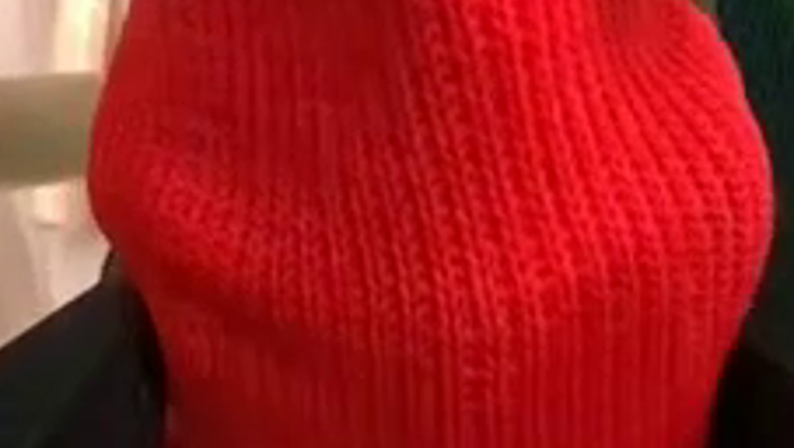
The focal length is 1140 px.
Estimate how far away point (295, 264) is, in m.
0.081
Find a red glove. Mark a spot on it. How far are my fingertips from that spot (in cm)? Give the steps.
Where the fingertips would meet: pixel (432, 308), depth: about 10.9 cm
Red glove: pixel (431, 180), depth: about 7.6 cm
Ahead = object depth - fingertip depth = 7.6 - 10.9 = -3.3 cm
Right of the fingertips: about -0.3 cm
Down from the fingertips: about -1.4 cm
Straight-line distance = sqrt(ahead^2 + right^2 + down^2) = sqrt((-3.3)^2 + (-0.3)^2 + (-1.4)^2) = 3.6 cm
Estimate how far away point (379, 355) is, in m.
0.079
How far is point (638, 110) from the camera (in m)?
0.077
